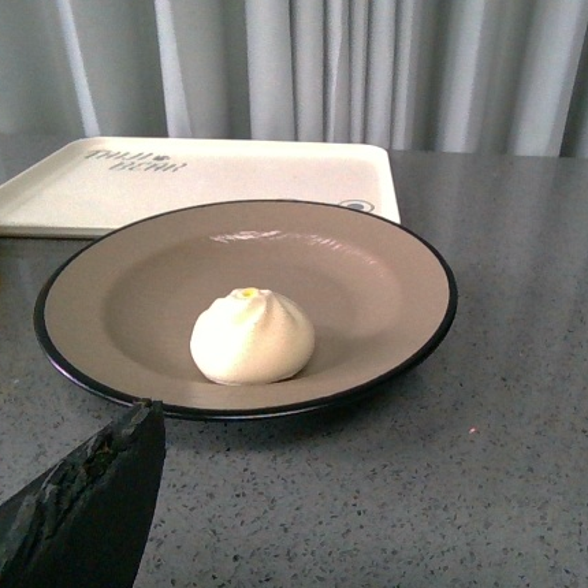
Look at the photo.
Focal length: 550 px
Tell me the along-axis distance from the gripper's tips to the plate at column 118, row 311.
~7.5 in
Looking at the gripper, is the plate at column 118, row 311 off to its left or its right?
left
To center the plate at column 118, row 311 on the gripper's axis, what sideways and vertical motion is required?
left: 5.2 in / down: 3.8 in
